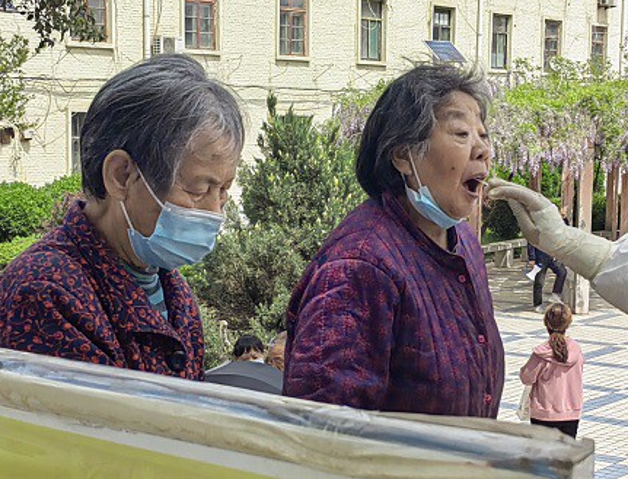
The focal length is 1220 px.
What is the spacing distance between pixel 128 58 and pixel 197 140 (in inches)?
790

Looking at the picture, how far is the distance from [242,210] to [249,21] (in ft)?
46.2

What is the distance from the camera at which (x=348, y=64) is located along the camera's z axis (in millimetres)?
25823

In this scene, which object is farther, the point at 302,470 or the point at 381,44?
the point at 381,44

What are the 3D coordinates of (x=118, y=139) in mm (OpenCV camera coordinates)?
(-335, -172, 2118)

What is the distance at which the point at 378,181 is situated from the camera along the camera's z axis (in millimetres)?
2605

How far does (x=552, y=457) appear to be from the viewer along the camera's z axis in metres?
0.92

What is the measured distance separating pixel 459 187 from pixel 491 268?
18822mm

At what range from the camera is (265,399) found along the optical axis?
1.13 m

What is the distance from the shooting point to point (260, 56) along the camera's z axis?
24.0 metres

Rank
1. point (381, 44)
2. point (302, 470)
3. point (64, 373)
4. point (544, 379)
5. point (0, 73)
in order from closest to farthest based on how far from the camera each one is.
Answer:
point (302, 470), point (64, 373), point (544, 379), point (0, 73), point (381, 44)

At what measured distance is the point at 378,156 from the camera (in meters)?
2.60

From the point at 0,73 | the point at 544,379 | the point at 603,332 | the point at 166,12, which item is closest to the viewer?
the point at 544,379

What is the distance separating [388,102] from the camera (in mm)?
2621

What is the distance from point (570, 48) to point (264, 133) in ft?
78.6

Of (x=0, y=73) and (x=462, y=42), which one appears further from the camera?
(x=462, y=42)

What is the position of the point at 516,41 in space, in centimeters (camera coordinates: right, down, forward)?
(497, -484, 3031)

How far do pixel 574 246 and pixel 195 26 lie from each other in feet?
67.0

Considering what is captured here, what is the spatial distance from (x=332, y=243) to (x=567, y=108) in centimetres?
1536

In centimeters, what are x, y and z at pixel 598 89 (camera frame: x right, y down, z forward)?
(402, -211, 1742)

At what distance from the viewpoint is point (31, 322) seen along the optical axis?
6.33 feet

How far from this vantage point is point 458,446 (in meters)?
0.99

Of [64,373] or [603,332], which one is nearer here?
[64,373]
